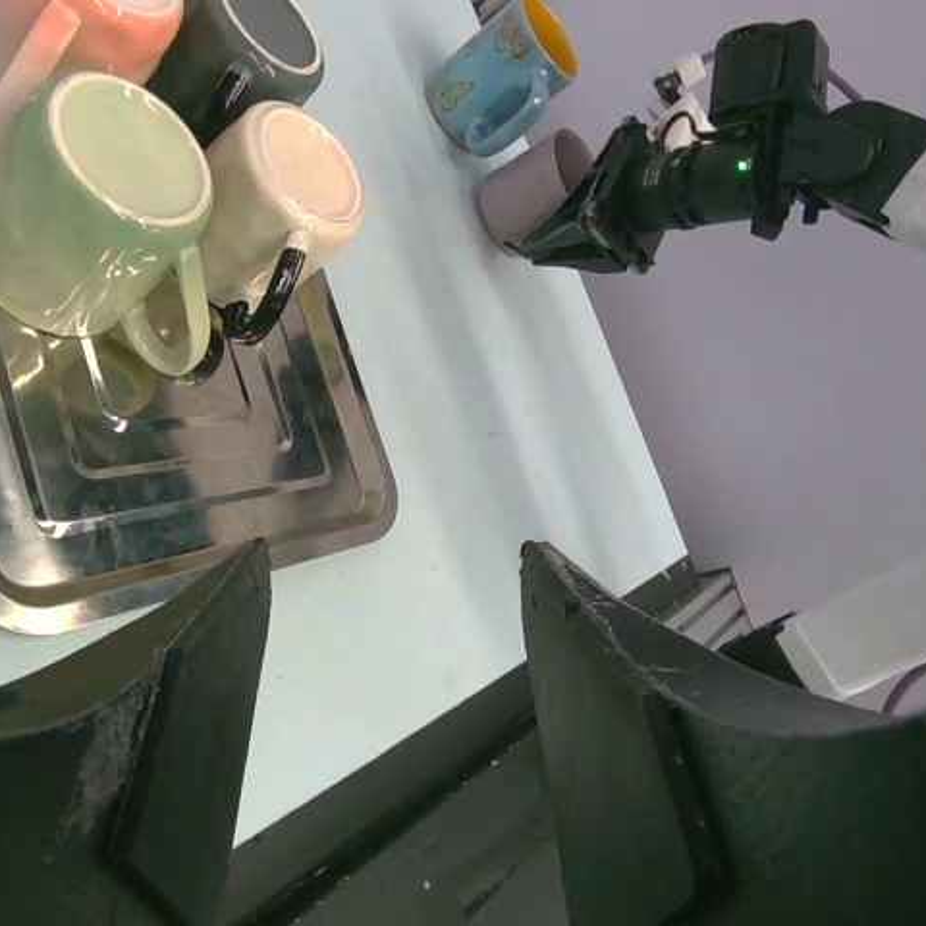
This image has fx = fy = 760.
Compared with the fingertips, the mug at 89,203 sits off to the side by 11.9 cm left.
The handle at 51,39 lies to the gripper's left.
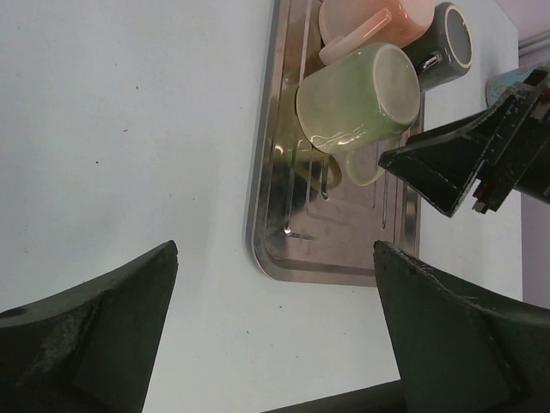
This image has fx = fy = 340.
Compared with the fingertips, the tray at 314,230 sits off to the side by 3.9 cm right.
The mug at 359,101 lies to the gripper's right.
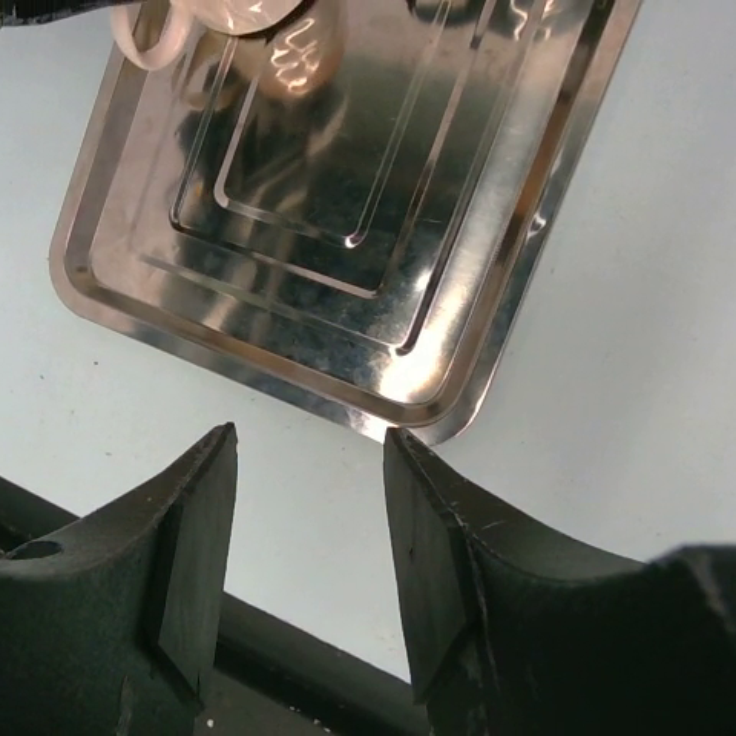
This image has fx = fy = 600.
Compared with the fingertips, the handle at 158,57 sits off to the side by 8.3 cm left.
